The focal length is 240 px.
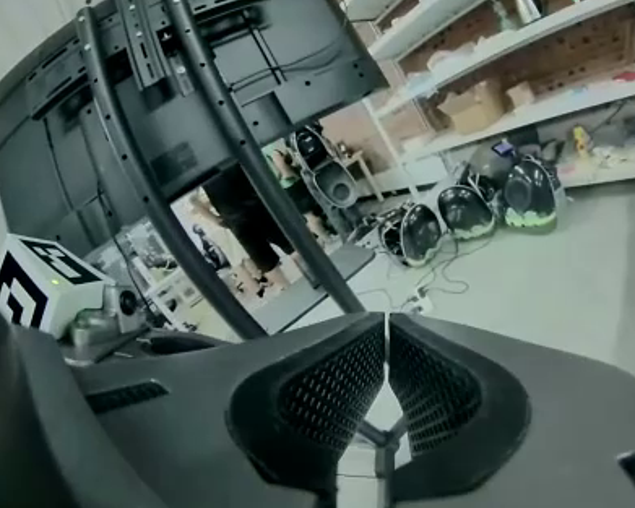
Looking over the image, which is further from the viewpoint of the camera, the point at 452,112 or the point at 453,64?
the point at 452,112

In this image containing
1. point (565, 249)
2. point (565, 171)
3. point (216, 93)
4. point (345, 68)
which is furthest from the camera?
point (565, 171)

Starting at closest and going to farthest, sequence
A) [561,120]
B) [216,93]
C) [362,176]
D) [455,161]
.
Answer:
1. [216,93]
2. [561,120]
3. [455,161]
4. [362,176]

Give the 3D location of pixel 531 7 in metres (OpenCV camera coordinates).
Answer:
(0.953, -1.150, 0.482)

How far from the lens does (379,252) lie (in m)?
2.018

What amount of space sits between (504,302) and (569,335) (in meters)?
0.324

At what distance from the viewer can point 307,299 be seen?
657 millimetres

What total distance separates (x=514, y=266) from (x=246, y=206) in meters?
1.814

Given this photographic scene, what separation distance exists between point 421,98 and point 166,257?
2.979m

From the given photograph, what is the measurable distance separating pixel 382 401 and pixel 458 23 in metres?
2.435

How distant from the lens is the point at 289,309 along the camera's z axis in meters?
0.664

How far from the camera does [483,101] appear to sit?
96.0cm

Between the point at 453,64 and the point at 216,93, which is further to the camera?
the point at 453,64

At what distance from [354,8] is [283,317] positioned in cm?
210.5

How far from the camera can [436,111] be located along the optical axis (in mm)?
1822

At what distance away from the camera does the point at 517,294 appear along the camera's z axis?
0.858m

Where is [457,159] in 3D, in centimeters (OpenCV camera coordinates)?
(130.3, -86.6, 194.7)

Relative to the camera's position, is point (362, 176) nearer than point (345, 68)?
No

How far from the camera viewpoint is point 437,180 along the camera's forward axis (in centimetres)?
233.0

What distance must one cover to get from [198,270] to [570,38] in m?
2.189

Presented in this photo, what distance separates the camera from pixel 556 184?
2.698 feet

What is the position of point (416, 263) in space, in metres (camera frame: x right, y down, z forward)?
(0.603, 0.078, 1.463)

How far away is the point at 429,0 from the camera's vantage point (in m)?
0.770
